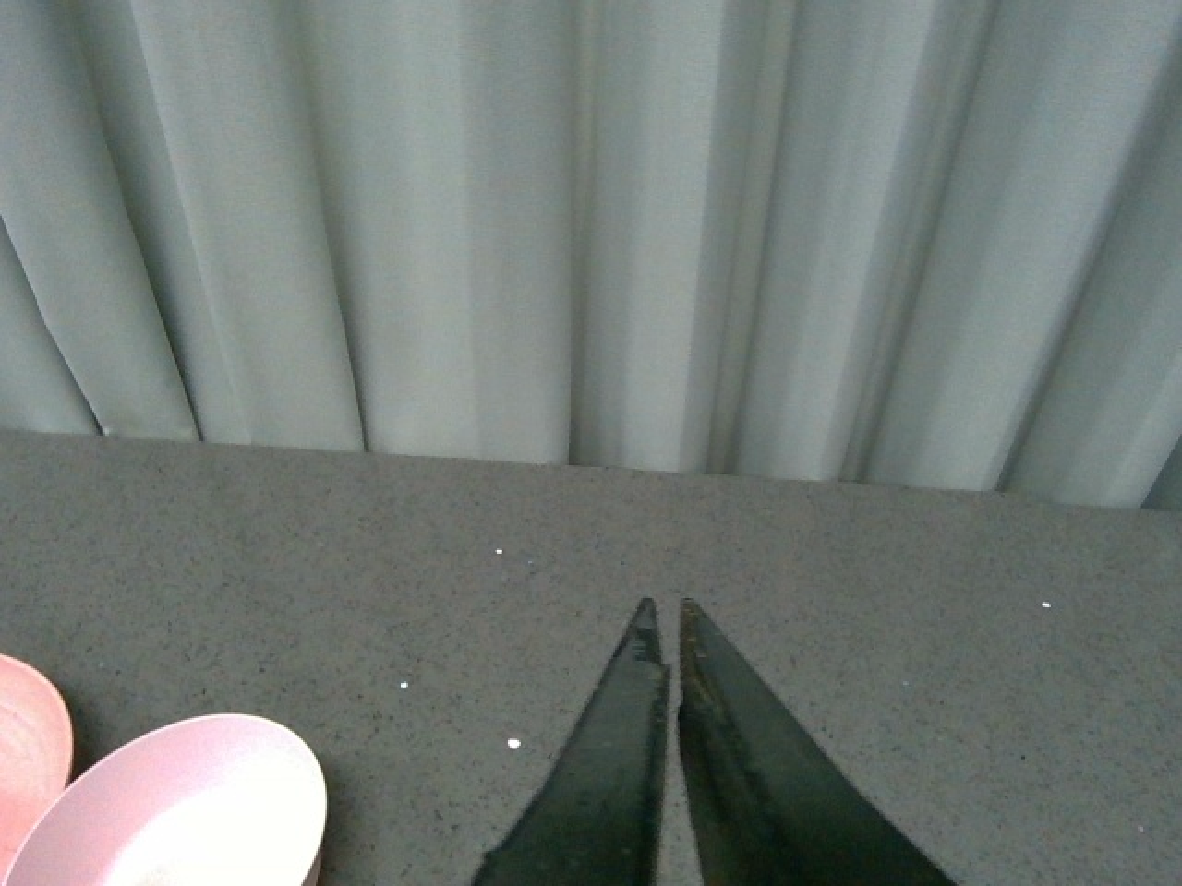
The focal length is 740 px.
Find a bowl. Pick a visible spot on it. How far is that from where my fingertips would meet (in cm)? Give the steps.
Where the fingertips would meet: at (649, 617), depth ≈ 10.0 cm
Bowl: at (215, 798), depth ≈ 35.0 cm
Forward = object depth - fingertip depth = 35.0 - 10.0 = 25.0 cm
Right of the fingertips ≈ -18.9 cm
Down from the fingertips ≈ 14.4 cm
Total distance = √(forward² + right² + down²) = √(25.0² + (-18.9)² + 14.4²) = 34.5 cm
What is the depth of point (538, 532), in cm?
55.1
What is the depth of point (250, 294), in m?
0.543
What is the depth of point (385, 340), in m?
0.585
